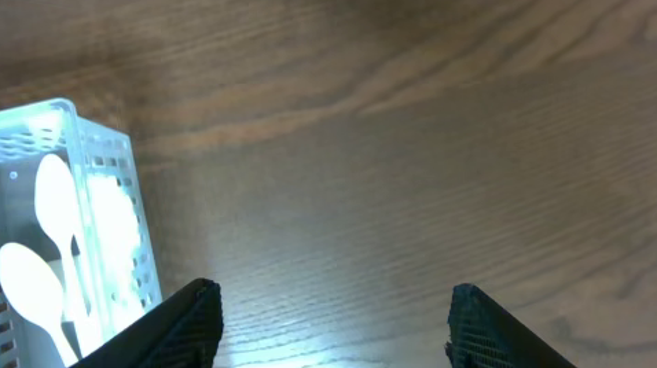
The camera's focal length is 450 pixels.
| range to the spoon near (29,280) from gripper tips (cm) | 30 |
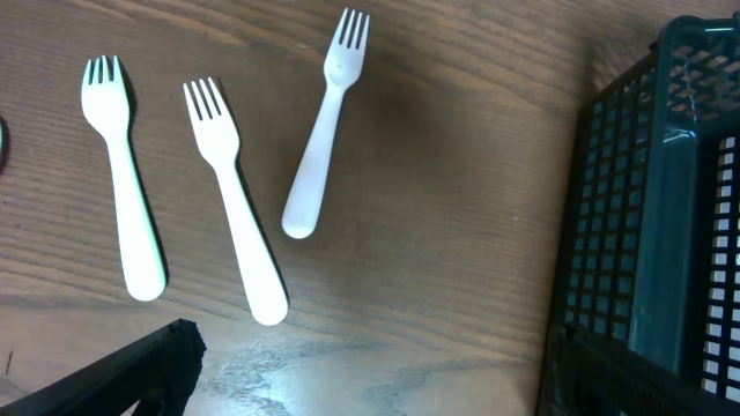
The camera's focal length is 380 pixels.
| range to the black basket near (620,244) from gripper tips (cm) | 18 |
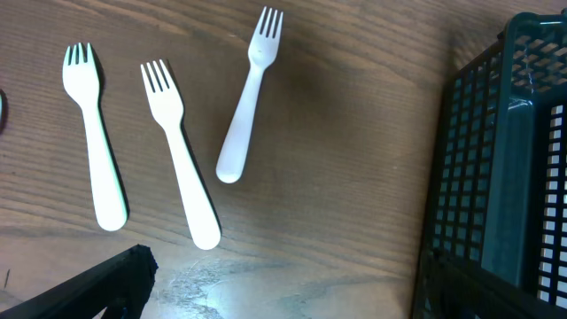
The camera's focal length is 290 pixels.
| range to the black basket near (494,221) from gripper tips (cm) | 16 |
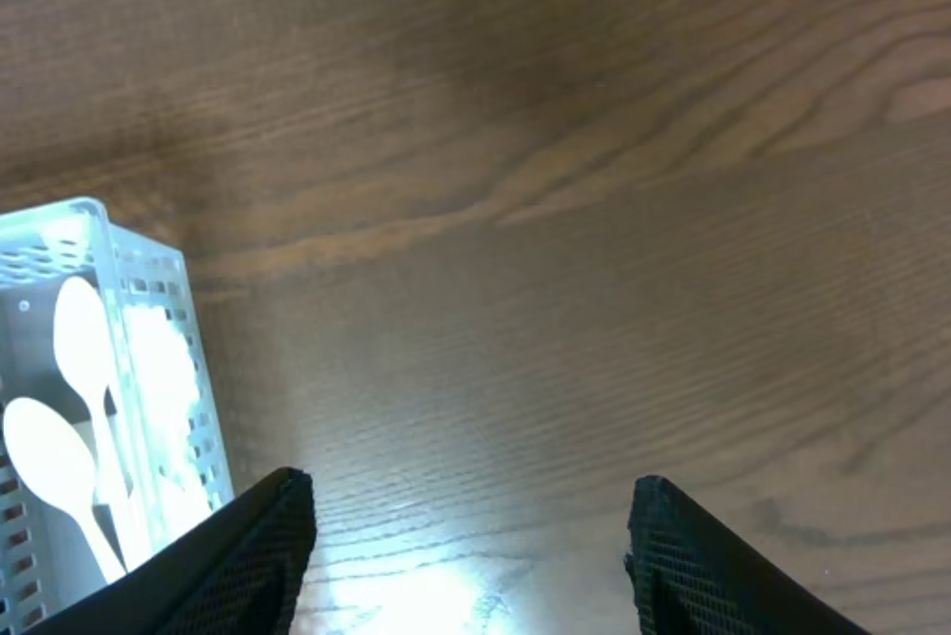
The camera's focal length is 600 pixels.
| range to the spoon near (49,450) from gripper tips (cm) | 30 |
